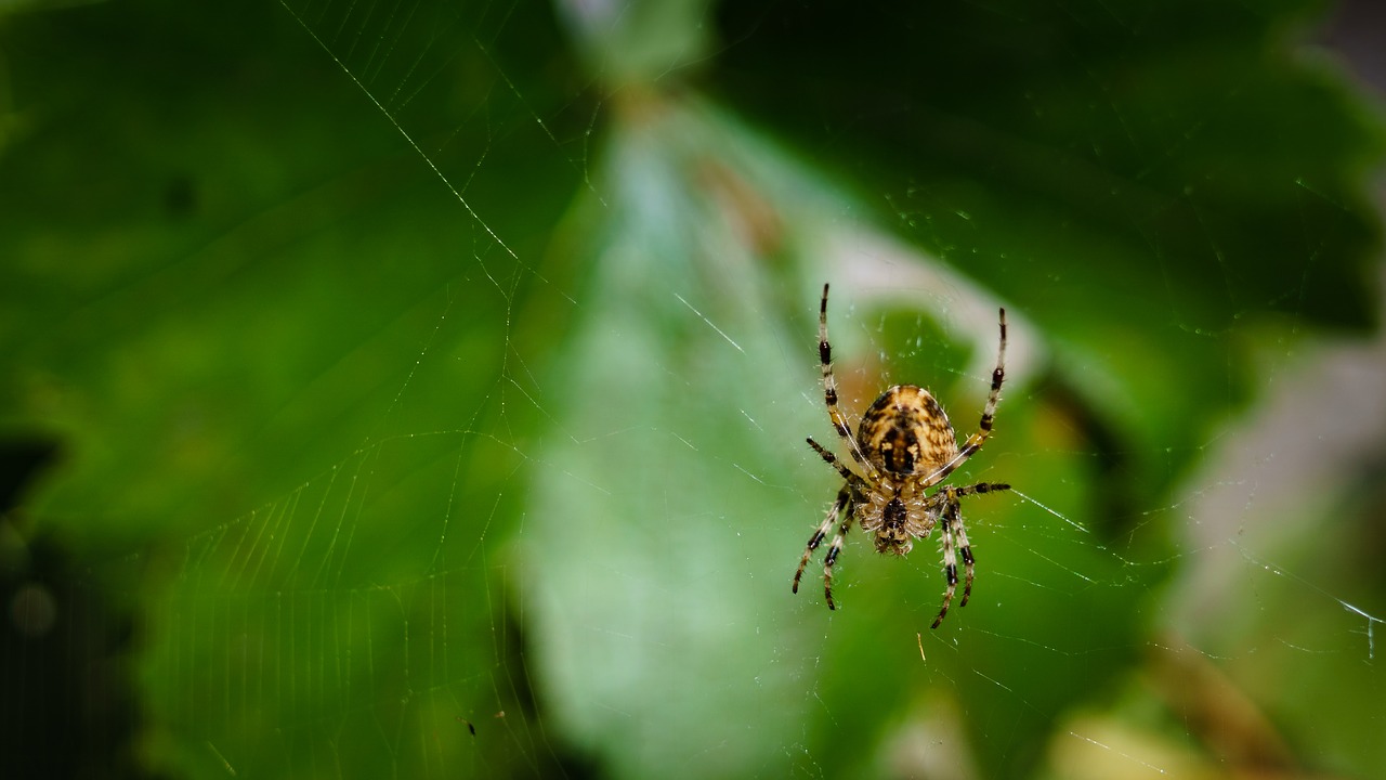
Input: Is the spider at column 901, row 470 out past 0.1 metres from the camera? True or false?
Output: false
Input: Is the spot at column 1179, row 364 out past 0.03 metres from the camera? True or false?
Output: true
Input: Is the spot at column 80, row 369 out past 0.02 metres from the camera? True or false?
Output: true
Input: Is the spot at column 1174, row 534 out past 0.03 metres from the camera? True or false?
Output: true
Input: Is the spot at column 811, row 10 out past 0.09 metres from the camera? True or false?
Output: false
